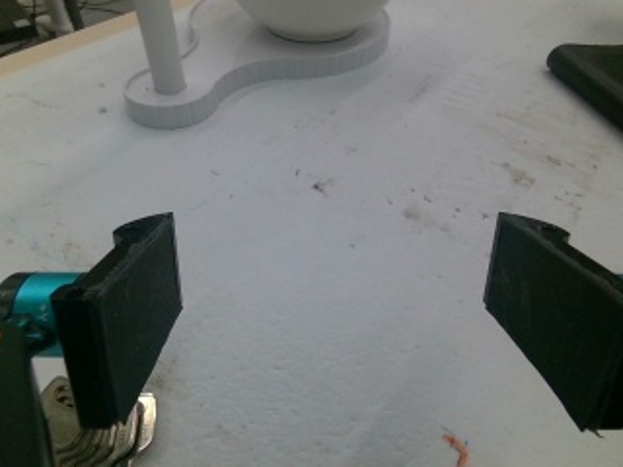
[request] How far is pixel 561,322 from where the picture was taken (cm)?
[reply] It's roughly 8.2 centimeters from the lens.
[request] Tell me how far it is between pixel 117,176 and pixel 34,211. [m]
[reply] Best guess: 0.044 meters.
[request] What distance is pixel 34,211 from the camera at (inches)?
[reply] Around 8.1 inches.
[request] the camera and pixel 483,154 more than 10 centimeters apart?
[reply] Yes
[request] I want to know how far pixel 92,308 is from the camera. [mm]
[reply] About 66 millimeters.
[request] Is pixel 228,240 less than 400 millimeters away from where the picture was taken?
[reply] Yes
